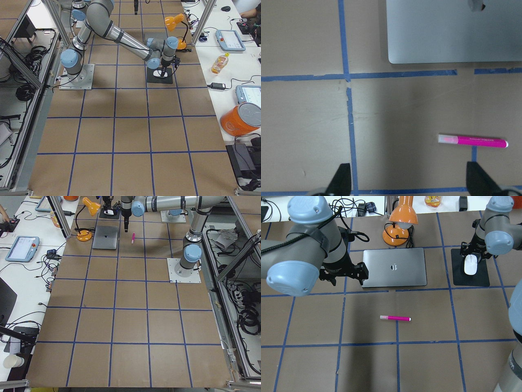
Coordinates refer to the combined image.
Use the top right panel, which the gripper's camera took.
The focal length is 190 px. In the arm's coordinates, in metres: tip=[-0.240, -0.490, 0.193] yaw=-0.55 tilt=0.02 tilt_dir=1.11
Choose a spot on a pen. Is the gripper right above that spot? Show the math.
Pen: pixel (472, 141)
Going straight down, the gripper lands at: (399, 118)
Offset right in the picture ≈ 0.140 m
Offset up in the picture ≈ -0.046 m
Picture right, in the arm's axes = (cos(yaw), sin(yaw)) = (cos(-0.55), sin(-0.55)) = (0.853, -0.523)
Picture up, in the arm's axes = (-sin(yaw), cos(yaw)) = (0.523, 0.853)
Move = offset right · picture right + offset up · picture up = 0.140 · (0.853, -0.523) + (-0.046) · (0.523, 0.853) = (0.095, -0.112) m
New position = tip + move = (-0.240, -0.490) + (0.095, -0.112) = (-0.145, -0.602) m
Length of the move = √(0.095² + (-0.112)²) = 0.147 m
Lined up (within 0.02 m)? 0.147 ≥ 0.02, so no
